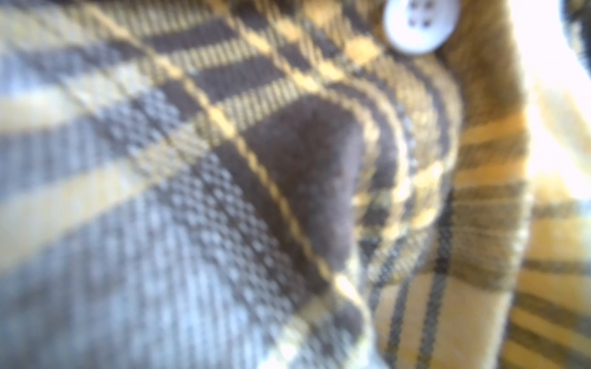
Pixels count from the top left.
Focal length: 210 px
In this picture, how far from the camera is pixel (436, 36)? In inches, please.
2.2 in or so.
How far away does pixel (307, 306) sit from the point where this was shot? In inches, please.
Roughly 3.0 in from the viewpoint.
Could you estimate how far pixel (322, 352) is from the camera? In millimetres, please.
It's roughly 62 mm from the lens.
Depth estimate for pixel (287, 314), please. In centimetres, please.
7.6 cm or so.
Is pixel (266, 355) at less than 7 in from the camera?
yep
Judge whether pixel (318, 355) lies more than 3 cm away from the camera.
yep
